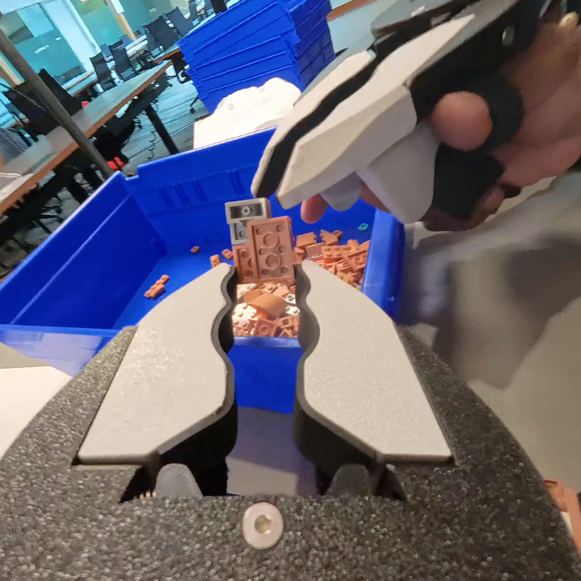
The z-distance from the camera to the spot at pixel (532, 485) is 6.1 cm.
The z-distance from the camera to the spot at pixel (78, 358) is 23.4 cm.
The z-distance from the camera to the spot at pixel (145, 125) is 469.3 cm.
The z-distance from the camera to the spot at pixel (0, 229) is 140.8 cm.
